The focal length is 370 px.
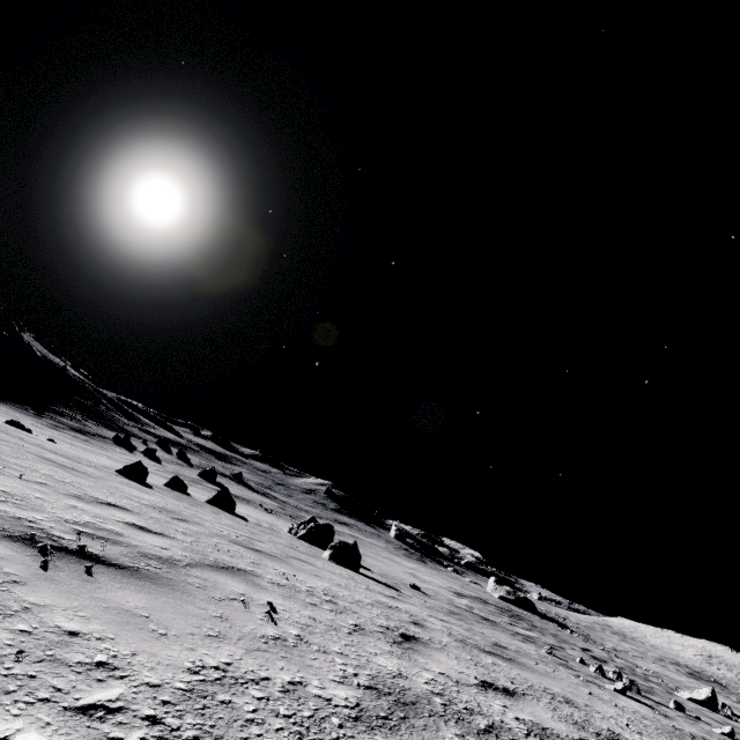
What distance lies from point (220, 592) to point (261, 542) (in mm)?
5412

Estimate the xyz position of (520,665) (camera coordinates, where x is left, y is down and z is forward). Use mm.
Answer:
(-2265, 4435, 5555)

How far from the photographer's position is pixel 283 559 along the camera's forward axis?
6598mm

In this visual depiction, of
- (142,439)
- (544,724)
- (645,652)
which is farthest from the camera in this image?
(645,652)

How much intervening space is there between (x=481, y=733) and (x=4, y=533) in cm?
329

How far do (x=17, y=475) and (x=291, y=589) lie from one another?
3.47 meters

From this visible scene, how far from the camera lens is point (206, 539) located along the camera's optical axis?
17.5 ft

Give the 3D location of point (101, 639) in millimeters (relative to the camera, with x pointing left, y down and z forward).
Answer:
(1175, 1180, 1617)

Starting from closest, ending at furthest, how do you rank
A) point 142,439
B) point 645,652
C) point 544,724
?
point 544,724
point 142,439
point 645,652

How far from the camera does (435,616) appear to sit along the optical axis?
24.4 ft

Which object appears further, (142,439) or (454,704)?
(142,439)

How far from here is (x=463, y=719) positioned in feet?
7.90

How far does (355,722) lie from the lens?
5.92ft

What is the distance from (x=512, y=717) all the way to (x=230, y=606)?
2.35m

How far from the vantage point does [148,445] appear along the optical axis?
4322 cm

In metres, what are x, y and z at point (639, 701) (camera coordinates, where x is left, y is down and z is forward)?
(-5.46, 6.70, 7.48)

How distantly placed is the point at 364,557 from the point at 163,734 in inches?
981

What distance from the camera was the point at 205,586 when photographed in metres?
3.03

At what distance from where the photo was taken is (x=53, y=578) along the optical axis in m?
2.04

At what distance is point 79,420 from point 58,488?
4291cm

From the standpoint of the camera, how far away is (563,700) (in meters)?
4.31

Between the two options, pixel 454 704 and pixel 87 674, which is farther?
pixel 454 704

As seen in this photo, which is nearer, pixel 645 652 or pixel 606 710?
pixel 606 710
